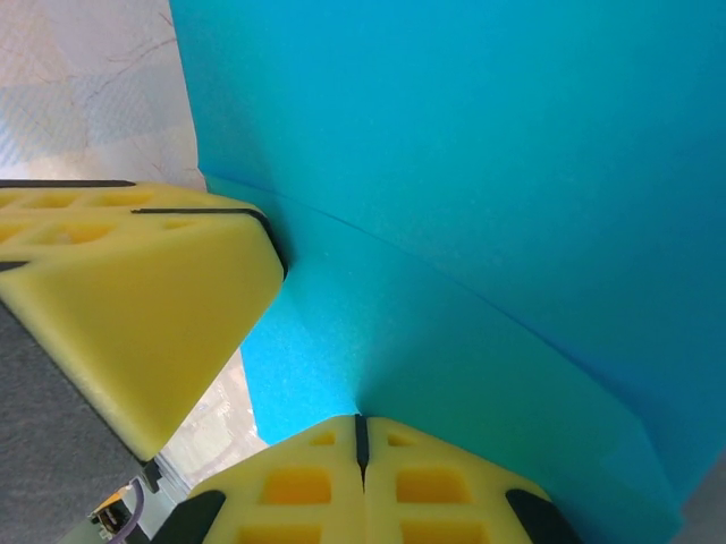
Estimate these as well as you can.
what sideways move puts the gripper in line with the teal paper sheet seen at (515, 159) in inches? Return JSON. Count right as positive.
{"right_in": 0.6}
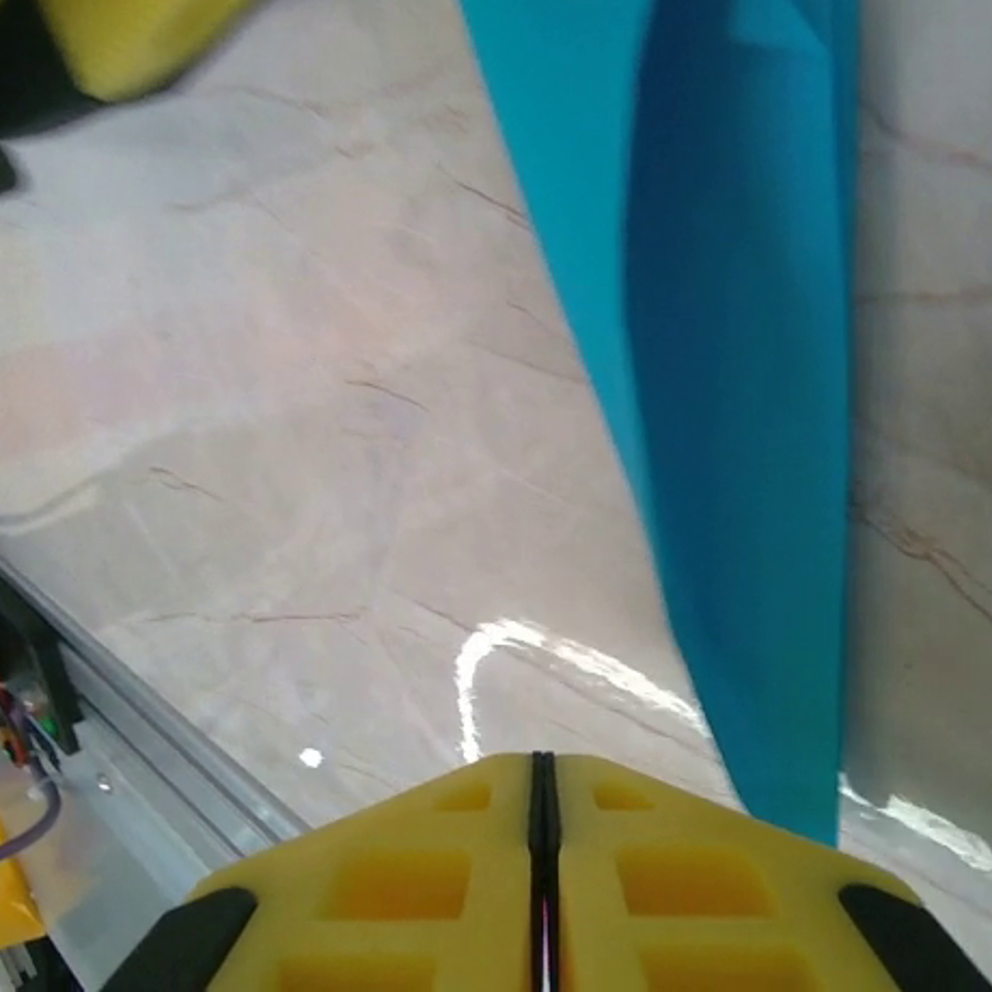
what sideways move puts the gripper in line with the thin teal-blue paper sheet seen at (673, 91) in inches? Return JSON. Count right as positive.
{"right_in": 0.5}
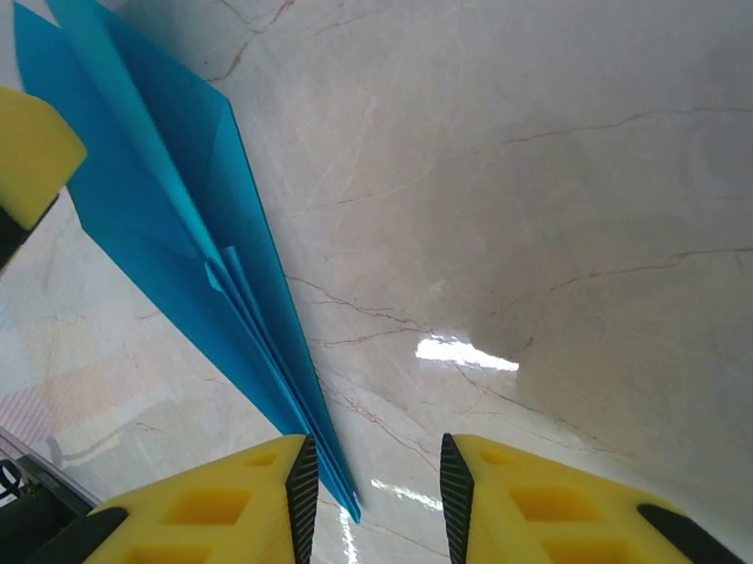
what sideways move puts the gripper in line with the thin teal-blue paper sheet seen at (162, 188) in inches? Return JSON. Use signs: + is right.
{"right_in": -2.6}
